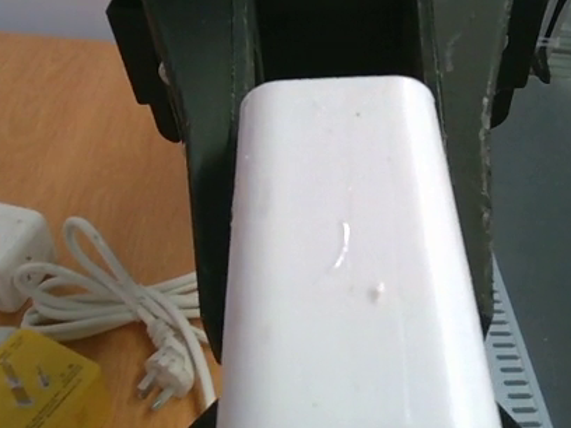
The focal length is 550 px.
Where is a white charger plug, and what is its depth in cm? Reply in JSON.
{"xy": [358, 407], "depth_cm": 5.1}
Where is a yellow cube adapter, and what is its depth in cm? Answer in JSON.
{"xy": [31, 406], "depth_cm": 29.8}
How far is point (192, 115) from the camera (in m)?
0.09
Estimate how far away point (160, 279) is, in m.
0.44
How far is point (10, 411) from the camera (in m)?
0.29
